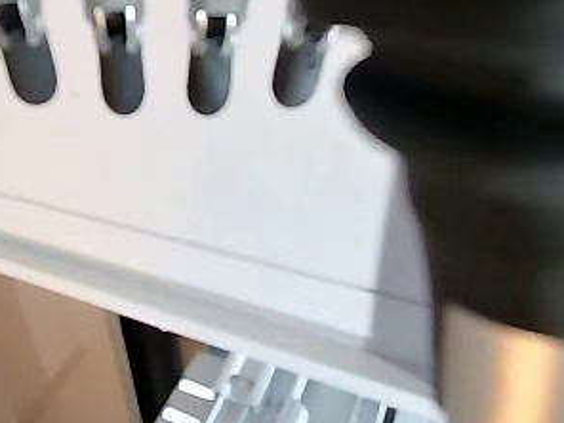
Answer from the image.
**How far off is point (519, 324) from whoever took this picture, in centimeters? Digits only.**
7.2

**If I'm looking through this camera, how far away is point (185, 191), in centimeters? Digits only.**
37.7

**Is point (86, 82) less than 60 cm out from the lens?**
yes

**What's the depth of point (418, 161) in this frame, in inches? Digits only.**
2.7

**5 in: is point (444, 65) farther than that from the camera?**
no

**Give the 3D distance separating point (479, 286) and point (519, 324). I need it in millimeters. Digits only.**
6

